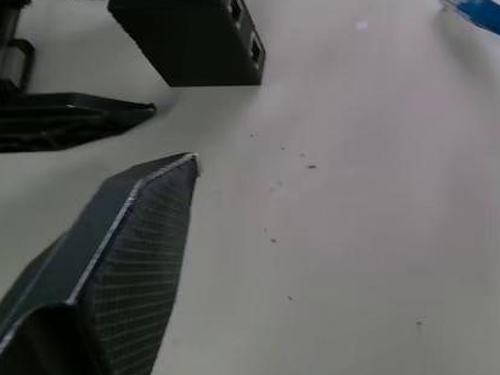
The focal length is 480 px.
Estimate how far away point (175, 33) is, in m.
0.186
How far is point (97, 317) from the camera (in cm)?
5.9
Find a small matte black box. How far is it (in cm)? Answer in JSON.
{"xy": [186, 16], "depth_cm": 17.7}
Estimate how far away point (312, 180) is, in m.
0.189
